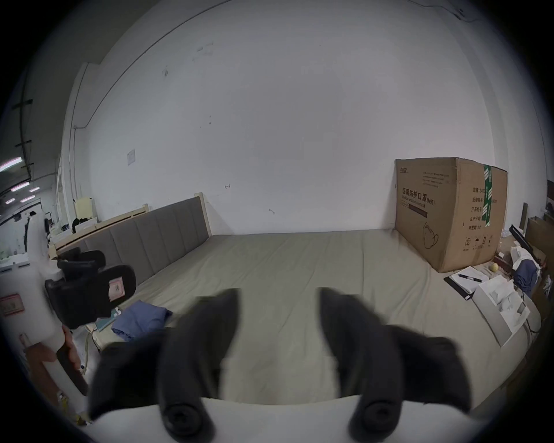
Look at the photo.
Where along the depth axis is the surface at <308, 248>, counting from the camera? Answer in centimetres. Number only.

92.3

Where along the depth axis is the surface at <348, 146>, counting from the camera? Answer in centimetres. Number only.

95.3

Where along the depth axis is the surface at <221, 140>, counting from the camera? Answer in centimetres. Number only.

112.7

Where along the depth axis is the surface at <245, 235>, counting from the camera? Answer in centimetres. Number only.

126.6

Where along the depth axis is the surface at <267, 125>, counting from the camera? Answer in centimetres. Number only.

102.9

